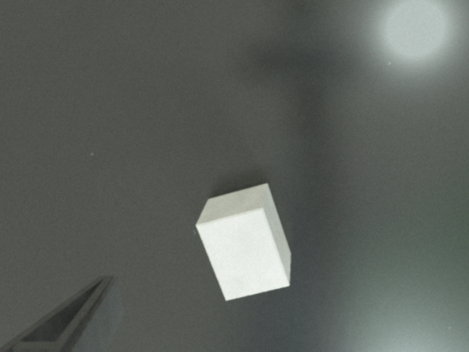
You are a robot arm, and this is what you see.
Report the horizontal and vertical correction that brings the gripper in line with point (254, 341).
Left by 3.7 cm, down by 18.8 cm.

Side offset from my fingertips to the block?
Left by 3.8 cm.

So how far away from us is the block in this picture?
Around 29.4 cm.

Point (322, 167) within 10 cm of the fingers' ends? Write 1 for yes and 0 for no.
0

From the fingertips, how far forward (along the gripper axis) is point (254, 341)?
Around 20.5 cm.

